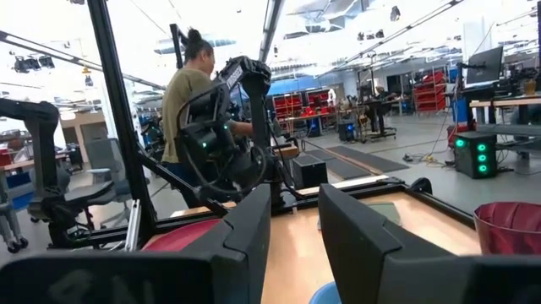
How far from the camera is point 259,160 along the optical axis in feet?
1.878

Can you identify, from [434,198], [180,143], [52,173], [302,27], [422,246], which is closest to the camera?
[422,246]

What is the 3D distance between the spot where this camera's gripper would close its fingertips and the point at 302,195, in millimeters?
716

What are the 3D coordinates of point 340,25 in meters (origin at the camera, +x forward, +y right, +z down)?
(5.408, 1.407, -2.497)

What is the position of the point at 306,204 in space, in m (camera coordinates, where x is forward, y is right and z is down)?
(0.770, 0.104, 0.152)

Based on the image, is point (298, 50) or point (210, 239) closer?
point (210, 239)

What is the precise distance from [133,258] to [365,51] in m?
6.285

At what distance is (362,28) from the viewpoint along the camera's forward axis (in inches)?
215.31

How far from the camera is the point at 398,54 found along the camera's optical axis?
5.708 meters

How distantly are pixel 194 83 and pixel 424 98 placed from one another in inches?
221.32

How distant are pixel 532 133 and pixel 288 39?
4.063 m

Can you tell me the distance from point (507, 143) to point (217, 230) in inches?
181.09

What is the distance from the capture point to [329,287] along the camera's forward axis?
0.379 m

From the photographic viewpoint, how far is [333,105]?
581.4 cm

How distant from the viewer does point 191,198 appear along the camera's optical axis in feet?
2.597

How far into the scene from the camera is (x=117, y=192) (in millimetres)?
2765

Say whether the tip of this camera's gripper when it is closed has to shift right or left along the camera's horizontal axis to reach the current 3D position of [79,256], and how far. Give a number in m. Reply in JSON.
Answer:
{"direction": "left", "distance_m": 0.034}

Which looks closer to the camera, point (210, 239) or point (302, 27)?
point (210, 239)

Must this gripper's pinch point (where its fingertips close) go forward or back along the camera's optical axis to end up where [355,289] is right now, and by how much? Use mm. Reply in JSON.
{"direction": "back", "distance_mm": 37}

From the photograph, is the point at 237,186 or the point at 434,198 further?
the point at 434,198

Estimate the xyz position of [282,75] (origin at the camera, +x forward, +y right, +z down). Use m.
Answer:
(5.580, 0.269, -1.543)

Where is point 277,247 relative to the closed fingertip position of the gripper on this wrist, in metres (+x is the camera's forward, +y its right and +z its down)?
(0.458, 0.006, 0.183)

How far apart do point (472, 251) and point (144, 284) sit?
0.550m

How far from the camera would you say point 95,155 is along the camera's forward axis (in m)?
3.253

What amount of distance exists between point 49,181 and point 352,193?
0.835 meters

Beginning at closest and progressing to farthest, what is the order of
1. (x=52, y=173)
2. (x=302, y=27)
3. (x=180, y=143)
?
1. (x=180, y=143)
2. (x=52, y=173)
3. (x=302, y=27)

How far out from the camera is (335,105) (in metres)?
5.813
